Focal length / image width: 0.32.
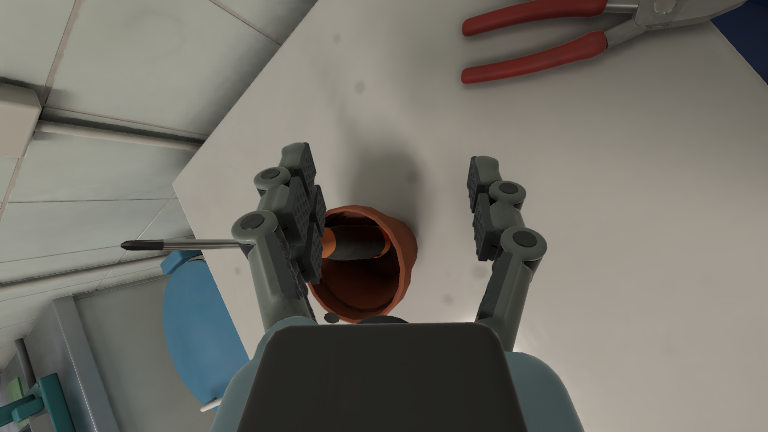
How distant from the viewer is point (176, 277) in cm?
67.8

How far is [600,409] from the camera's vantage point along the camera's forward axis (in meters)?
0.226

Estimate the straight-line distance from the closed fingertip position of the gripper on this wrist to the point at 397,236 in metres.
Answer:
0.073

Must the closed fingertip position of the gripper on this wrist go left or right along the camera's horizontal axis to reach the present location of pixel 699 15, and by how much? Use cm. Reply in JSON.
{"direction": "right", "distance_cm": 19.8}

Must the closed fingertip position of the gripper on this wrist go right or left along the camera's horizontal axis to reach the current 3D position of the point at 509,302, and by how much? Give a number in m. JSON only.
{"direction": "right", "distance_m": 0.032}

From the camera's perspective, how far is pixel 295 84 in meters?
0.331

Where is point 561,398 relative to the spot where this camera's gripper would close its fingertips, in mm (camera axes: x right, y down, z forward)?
(26, 51, -98)

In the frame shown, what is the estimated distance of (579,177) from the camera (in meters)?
0.218

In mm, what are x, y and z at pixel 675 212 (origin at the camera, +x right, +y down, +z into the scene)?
(211, -3, 196)

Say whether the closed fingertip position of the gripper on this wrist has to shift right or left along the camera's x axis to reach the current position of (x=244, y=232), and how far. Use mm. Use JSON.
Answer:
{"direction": "left", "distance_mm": 50}

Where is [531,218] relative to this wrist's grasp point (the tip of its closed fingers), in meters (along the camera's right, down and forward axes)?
(0.124, 0.021, 0.091)

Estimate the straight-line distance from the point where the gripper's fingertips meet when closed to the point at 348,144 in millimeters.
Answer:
179

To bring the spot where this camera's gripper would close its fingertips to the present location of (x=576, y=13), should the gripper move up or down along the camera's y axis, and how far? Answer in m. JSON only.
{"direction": "up", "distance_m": 0.133}

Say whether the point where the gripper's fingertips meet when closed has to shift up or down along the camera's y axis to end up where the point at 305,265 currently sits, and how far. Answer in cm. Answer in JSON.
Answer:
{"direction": "down", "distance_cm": 4.0}

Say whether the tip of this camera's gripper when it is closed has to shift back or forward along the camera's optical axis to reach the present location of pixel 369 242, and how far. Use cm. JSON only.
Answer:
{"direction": "forward", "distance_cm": 10.6}

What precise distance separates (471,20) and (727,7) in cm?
15.7

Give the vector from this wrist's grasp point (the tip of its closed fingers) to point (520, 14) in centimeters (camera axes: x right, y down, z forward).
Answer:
(10.4, -14.1, 7.0)

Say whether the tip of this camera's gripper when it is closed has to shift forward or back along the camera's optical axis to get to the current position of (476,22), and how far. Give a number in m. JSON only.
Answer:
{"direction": "forward", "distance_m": 0.084}

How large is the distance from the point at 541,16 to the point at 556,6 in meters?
0.010
